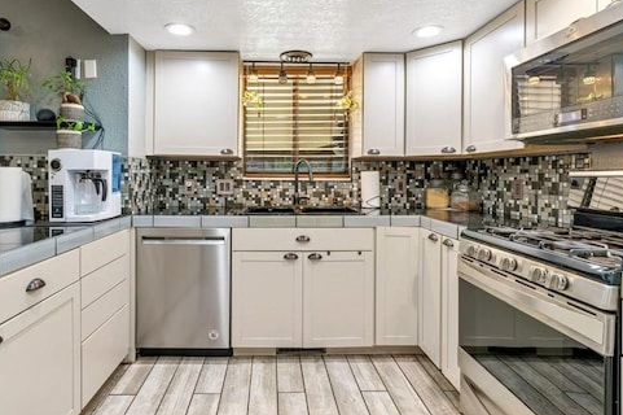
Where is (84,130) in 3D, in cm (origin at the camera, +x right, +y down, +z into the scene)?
(-139, -48, 247)

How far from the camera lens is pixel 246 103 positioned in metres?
3.22

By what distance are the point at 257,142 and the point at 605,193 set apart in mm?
2383

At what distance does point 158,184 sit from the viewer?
3202mm

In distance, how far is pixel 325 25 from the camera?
238cm

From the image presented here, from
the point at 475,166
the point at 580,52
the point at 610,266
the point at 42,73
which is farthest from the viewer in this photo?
the point at 475,166

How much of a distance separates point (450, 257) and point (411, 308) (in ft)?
1.95

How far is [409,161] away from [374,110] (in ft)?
1.87

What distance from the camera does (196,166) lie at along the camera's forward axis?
3.22m

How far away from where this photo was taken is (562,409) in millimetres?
1353

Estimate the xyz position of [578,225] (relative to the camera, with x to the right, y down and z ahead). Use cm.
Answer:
(128, 8, 197)

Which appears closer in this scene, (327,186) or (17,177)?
(17,177)

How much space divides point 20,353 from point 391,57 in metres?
2.69

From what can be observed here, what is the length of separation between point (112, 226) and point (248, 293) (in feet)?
2.99

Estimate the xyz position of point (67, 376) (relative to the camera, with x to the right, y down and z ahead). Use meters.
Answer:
(-1.03, 0.71, 1.77)

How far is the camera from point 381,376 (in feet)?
8.05

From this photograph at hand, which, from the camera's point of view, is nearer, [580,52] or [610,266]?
[610,266]

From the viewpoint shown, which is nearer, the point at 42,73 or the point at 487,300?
the point at 487,300

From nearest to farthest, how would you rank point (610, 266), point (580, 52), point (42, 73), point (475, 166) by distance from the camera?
point (610, 266)
point (580, 52)
point (42, 73)
point (475, 166)

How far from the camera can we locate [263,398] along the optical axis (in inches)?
86.5

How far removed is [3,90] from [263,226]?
1.84 metres

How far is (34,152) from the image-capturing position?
2.56m

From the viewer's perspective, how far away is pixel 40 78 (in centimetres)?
253
